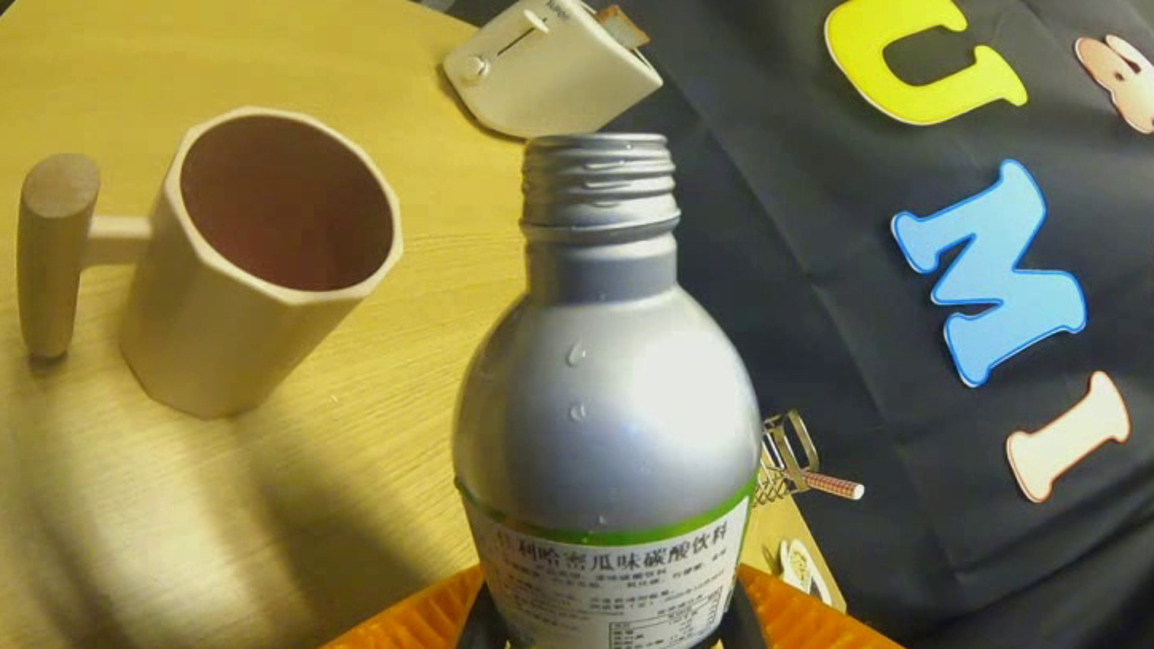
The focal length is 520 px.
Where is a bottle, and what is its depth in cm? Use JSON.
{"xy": [603, 426], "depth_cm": 7.8}
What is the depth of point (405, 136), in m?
0.373
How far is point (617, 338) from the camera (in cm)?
8.2
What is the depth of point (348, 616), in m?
0.166
